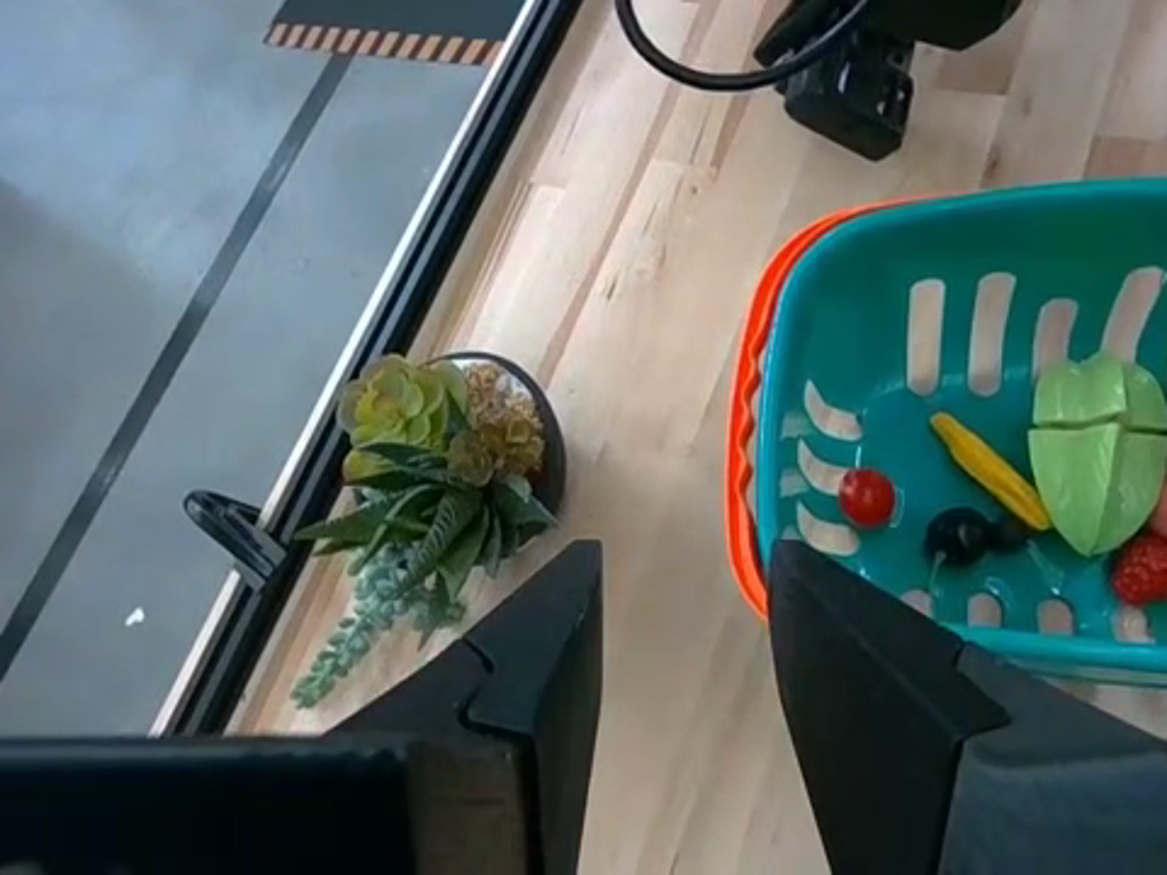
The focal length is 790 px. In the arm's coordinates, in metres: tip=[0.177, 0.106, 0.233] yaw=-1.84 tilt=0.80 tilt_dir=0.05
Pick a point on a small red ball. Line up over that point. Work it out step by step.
Small red ball: at (869, 499)
Spot straight below the gripper: (838, 711)
Offset right in the image ≈ 0.022 m
Offset up in the image ≈ 0.085 m
Image right, in the arm's axes = (cos(yaw), sin(yaw)) = (cos(-1.84), sin(-1.84)) = (-0.266, -0.964)
Image up, in the arm's axes = (-sin(yaw), cos(yaw)) = (0.964, -0.266)
Move = offset right × image right + offset up × image up = 0.022 × (-0.266, -0.964) + 0.085 × (0.964, -0.266) = (0.076, -0.044) m
Target = tip + move = (0.177, 0.106) + (0.076, -0.044) = (0.253, 0.062) m
Length of the move = √(0.076² + (-0.044)²) = 0.088 m
Lined up before the move (within 0.02 m)? 0.088 ≥ 0.02, so no
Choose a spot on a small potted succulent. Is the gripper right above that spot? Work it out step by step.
Small potted succulent: at (453, 465)
Spot straight below the gripper: (838, 711)
Offset right in the image ≈ -0.126 m
Offset up in the image ≈ 0.085 m
Image right, in the arm's axes = (cos(yaw), sin(yaw)) = (cos(-1.84), sin(-1.84)) = (-0.266, -0.964)
Image up, in the arm's axes = (-sin(yaw), cos(yaw)) = (0.964, -0.266)
Move = offset right × image right + offset up × image up = -0.126 × (-0.266, -0.964) + 0.085 × (0.964, -0.266) = (0.115, 0.099) m
Target = tip + move = (0.177, 0.106) + (0.115, 0.099) = (0.292, 0.205) m
Length of the move = √(0.115² + 0.099²) = 0.152 m
Lined up (within 0.02 m)? 0.152 ≥ 0.02, so no
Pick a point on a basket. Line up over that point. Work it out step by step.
Basket: at (927, 295)
Spot straight below the gripper: (838, 711)
Offset right in the image ≈ 0.056 m
Offset up in the image ≈ 0.161 m
Image right, in the arm's axes = (cos(yaw), sin(yaw)) = (cos(-1.84), sin(-1.84)) = (-0.266, -0.964)
Image up, in the arm's axes = (-sin(yaw), cos(yaw)) = (0.964, -0.266)
Move = offset right × image right + offset up × image up = 0.056 × (-0.266, -0.964) + 0.161 × (0.964, -0.266) = (0.140, -0.097) m
Target = tip + move = (0.177, 0.106) + (0.140, -0.097) = (0.317, 0.009) m
Length of the move = √(0.140² + (-0.097)²) = 0.170 m
Lined up before the move (within 0.02 m)? 0.170 ≥ 0.02, so no
